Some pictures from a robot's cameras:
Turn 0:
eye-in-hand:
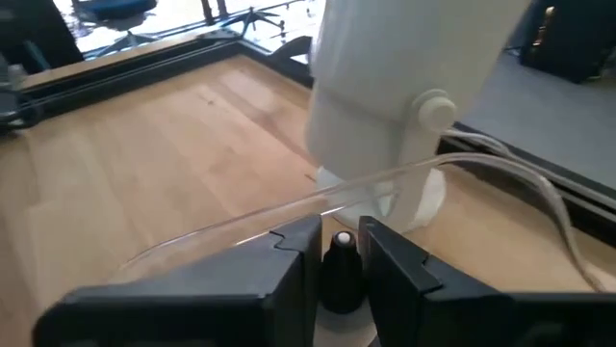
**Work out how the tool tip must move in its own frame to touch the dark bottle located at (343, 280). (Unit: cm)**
left by 0.2cm, then down by 0.2cm, then back by 2.4cm

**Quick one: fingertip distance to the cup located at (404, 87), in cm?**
roughly 8.6cm

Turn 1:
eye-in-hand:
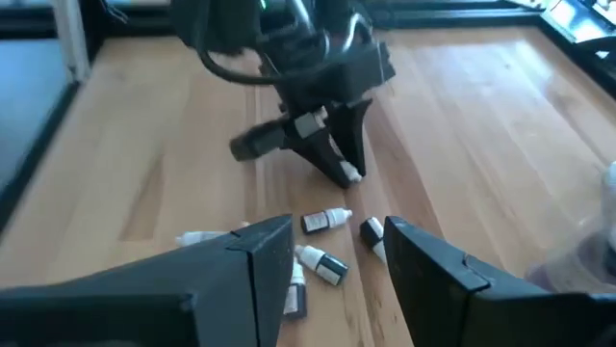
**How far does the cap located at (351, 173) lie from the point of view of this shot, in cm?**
roughly 32.4cm

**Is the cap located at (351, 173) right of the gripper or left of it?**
right

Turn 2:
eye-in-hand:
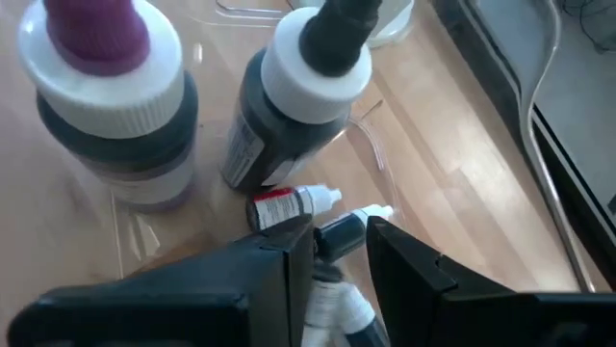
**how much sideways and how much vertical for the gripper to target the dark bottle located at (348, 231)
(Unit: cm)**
right by 0.7cm, then down by 2.6cm

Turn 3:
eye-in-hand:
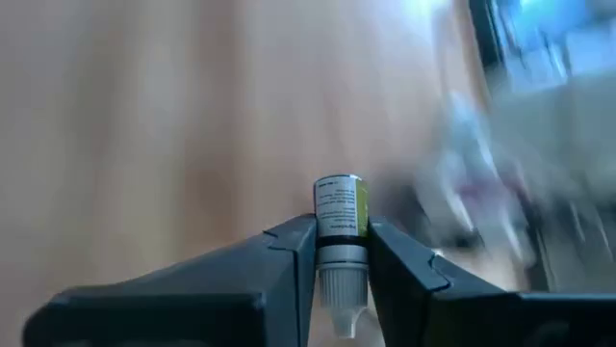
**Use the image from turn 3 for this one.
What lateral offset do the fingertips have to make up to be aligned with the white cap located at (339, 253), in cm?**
left by 0.3cm

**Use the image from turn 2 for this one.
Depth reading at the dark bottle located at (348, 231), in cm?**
roughly 15.8cm

